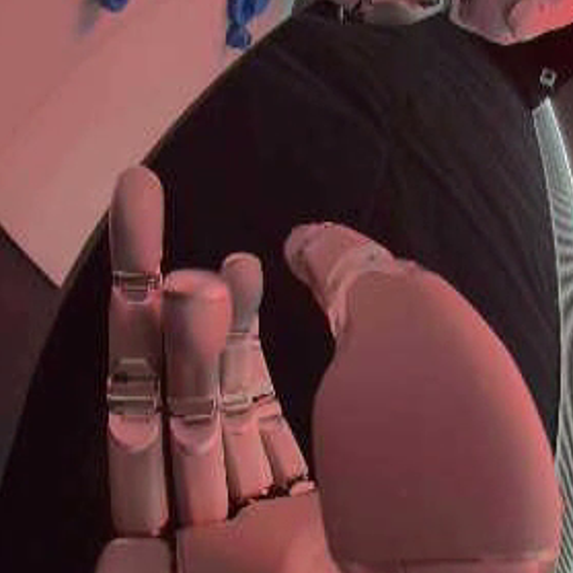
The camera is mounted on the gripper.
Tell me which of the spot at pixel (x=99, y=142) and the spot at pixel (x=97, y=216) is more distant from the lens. That's the spot at pixel (x=97, y=216).
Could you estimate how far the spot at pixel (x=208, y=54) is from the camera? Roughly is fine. 22 centimetres, roughly.
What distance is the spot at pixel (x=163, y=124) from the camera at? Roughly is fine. Looks like 22 centimetres.
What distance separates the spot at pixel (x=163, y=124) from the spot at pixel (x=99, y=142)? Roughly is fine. It comes to 8 centimetres.
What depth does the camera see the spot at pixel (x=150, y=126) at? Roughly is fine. The spot at pixel (x=150, y=126) sits about 20 centimetres away.
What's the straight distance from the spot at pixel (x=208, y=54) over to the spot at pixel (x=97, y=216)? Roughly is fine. About 15 centimetres apart.
